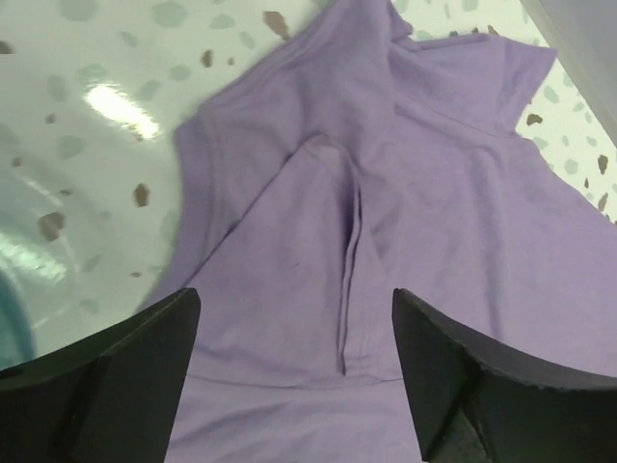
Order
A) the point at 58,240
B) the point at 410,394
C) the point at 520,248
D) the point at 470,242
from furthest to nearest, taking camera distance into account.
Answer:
the point at 520,248, the point at 470,242, the point at 58,240, the point at 410,394

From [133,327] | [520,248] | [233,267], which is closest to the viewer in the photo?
[133,327]

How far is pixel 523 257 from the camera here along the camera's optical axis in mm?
354

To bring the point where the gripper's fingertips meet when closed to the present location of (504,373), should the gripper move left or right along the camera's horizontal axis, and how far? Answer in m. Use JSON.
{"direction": "right", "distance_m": 0.043}

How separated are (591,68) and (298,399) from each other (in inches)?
15.47

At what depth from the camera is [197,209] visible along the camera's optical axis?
23.7 centimetres

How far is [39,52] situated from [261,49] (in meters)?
0.120

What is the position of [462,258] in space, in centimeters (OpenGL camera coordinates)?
(12.8, -2.1, -32.6)

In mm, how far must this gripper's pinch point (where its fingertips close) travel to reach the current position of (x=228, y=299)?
119

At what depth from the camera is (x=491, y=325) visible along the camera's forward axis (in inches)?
13.90

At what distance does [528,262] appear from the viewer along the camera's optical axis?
14.07 inches

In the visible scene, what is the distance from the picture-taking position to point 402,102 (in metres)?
0.279

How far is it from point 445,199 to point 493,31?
5.48 inches

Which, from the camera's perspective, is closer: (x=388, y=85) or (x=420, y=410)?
(x=420, y=410)

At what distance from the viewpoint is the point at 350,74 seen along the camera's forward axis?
26.0 cm

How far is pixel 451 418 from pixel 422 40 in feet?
0.890

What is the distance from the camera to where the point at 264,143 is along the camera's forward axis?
24.6cm

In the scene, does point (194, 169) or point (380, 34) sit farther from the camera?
point (380, 34)

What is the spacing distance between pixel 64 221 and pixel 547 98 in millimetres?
388

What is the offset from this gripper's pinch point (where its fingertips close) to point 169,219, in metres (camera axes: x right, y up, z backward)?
(-0.082, 0.034, -0.084)

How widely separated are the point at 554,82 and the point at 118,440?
15.88 inches

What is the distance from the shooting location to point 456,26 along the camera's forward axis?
0.937 ft

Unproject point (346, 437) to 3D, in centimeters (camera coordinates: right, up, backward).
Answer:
(2.7, -16.9, -31.2)

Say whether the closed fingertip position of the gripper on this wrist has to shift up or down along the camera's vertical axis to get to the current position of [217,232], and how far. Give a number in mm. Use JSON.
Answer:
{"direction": "up", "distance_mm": 25}

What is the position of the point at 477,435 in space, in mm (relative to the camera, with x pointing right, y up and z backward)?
(32, -39, -73)

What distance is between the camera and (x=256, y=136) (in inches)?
9.59

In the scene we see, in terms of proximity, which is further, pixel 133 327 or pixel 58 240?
pixel 58 240
